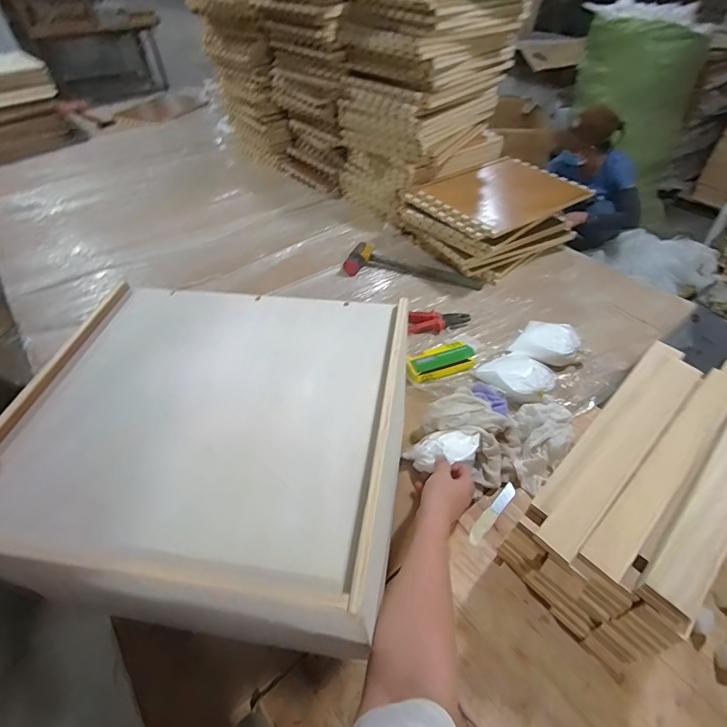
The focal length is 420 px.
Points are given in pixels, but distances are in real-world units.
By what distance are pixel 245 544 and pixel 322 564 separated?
0.07 m

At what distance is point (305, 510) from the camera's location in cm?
35.9

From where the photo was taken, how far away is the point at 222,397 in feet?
1.48

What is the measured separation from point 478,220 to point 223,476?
2.494 ft

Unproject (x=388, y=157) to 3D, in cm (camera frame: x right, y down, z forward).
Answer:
(6.5, -52.9, 107.9)

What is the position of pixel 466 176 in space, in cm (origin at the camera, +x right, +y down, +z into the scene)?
(27.4, -49.7, 111.2)

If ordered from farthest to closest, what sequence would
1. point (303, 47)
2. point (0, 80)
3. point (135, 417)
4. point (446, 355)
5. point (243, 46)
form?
point (0, 80)
point (243, 46)
point (303, 47)
point (446, 355)
point (135, 417)

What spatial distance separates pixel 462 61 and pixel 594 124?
3.735 feet

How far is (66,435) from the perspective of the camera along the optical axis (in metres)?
0.41

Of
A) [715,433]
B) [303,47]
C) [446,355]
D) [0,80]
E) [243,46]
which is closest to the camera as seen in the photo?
[715,433]

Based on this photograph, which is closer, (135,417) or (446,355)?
(135,417)

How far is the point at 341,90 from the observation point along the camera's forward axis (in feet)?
3.63

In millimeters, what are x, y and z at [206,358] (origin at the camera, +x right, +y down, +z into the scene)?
(-182, -6, 484)

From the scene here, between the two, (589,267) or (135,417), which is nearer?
(135,417)

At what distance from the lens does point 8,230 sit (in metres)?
1.17

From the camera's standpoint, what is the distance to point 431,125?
1.02 meters

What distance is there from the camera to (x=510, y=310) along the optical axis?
36.64 inches

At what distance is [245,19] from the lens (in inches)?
45.80

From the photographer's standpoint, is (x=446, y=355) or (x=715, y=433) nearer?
(x=715, y=433)

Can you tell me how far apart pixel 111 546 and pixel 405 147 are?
1.02m

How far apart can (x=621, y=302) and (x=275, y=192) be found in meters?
1.09

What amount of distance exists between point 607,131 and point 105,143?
2081 mm

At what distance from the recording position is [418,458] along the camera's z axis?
0.65 m
